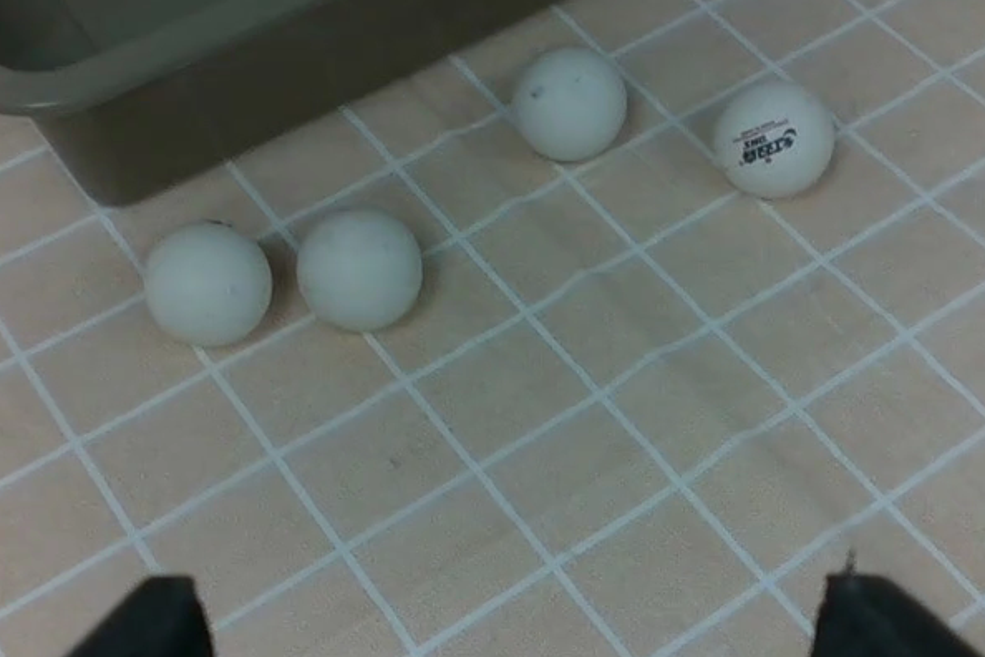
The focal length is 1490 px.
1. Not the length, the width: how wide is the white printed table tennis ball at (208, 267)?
About 3.8 centimeters.
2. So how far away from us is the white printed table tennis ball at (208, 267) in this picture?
About 45.8 centimeters.
